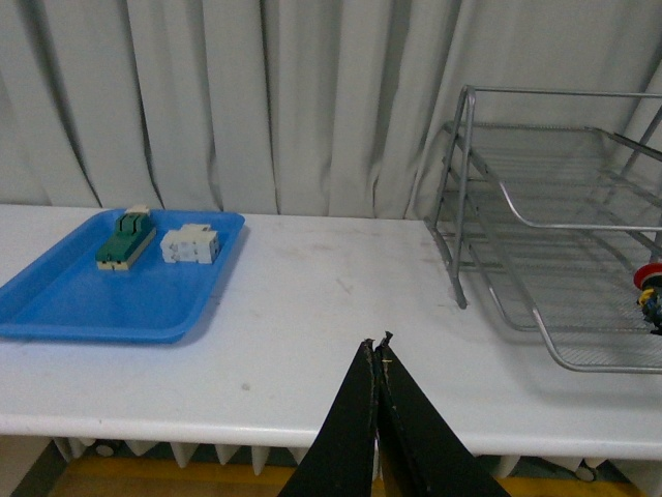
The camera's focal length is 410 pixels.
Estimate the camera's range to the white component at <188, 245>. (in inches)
24.4
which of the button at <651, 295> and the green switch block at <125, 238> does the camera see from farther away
green switch block
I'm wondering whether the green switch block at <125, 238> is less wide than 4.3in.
yes
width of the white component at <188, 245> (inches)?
3.3
